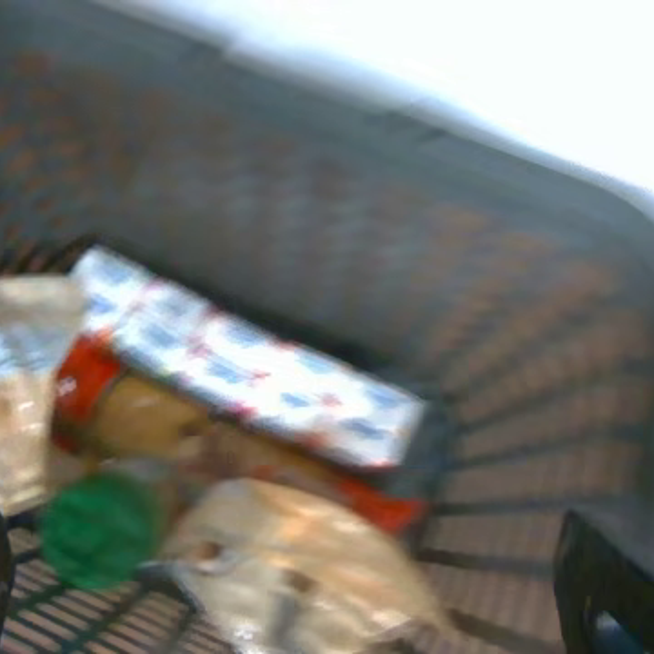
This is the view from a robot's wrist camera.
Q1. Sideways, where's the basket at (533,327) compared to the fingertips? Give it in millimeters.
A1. Right by 142 mm.

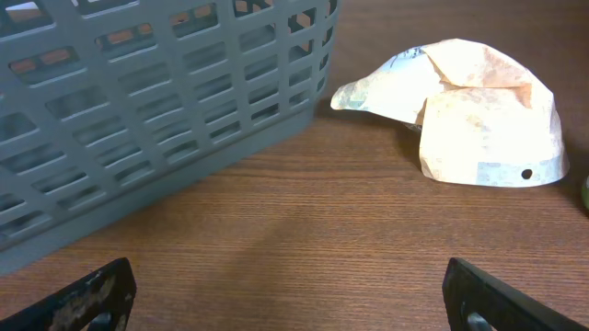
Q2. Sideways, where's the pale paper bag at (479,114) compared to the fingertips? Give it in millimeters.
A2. Right by 152 mm.

